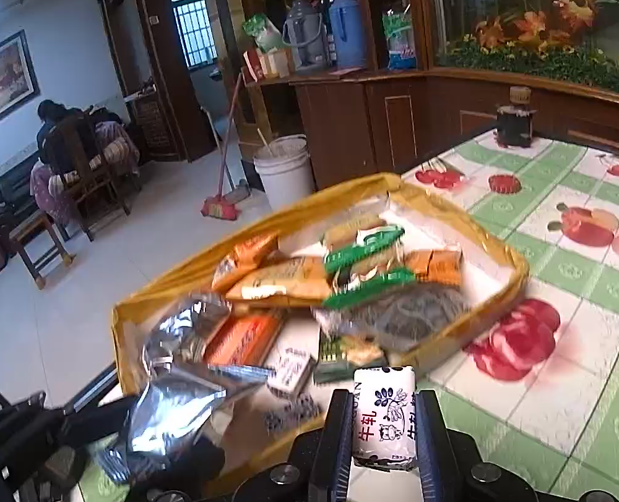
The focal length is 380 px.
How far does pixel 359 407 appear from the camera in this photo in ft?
0.362

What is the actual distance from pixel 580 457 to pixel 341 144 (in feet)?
5.176

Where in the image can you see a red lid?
(504, 182)

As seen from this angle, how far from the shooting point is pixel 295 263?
1.016 feet

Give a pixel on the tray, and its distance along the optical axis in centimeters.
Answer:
[495, 311], 23.7 centimeters

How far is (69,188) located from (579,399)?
10.544 ft

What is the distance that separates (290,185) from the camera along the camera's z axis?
195.0cm

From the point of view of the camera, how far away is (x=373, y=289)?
0.766ft

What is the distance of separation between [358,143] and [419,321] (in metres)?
1.423

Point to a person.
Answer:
[52,119]

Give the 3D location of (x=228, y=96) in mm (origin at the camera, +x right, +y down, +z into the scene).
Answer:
(-537, -969, 2228)

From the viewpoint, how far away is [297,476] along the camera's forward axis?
7.3cm

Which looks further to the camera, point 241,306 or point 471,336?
point 241,306

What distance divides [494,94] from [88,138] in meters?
2.821

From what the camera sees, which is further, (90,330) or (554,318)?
(90,330)

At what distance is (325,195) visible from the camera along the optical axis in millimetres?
357

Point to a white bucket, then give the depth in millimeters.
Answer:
(281, 169), 1905 millimeters

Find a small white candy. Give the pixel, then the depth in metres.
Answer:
(385, 422), 0.105 metres

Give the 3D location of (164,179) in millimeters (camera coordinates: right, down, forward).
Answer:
(-1367, -688, 3352)

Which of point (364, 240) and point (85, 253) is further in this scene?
point (85, 253)

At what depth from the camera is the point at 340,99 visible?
1485mm

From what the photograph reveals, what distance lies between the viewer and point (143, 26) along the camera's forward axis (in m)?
2.916

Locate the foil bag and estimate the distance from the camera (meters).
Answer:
(173,416), 0.162 meters
